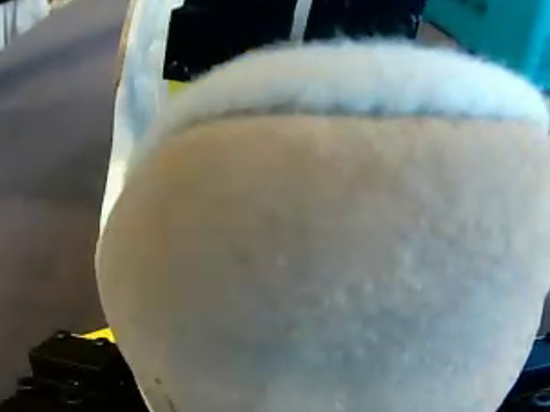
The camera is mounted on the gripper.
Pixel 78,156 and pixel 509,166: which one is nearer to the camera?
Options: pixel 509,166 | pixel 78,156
pixel 509,166
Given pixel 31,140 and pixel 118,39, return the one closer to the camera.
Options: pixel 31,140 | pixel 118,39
pixel 31,140
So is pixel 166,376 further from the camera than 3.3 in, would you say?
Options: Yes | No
No
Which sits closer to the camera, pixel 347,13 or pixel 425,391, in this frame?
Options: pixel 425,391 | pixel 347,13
pixel 425,391
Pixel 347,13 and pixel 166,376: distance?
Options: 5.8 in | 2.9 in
2.9 in
